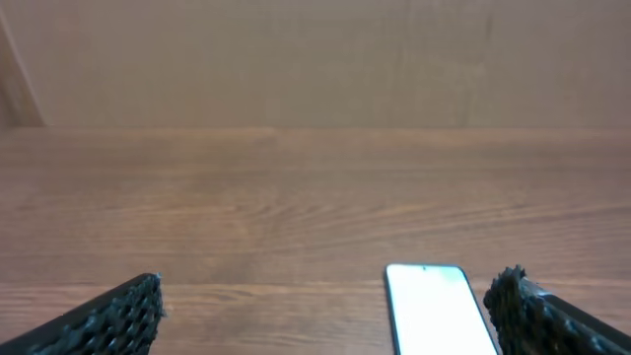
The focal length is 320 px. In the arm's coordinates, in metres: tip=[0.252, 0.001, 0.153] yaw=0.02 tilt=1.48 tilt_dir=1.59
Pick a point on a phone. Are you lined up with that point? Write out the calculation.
Phone: at (432, 306)
Where the gripper would land, going straight down: below the image
Offset right in the image ≈ 0.104 m
Offset up in the image ≈ 0.113 m
Image right, in the arm's axes = (cos(yaw), sin(yaw)) = (cos(0.02), sin(0.02)) = (1.000, 0.020)
Image up, in the arm's axes = (-sin(yaw), cos(yaw)) = (-0.020, 1.000)
Move = offset right × image right + offset up × image up = 0.104 × (1.000, 0.020) + 0.113 × (-0.020, 1.000) = (0.102, 0.115) m
New position = tip + move = (0.252, 0.001) + (0.102, 0.115) = (0.354, 0.116) m
Distance to move = √(0.102² + 0.115²) = 0.154 m
Lined up (within 0.02 m)? 0.154 ≥ 0.02, so no
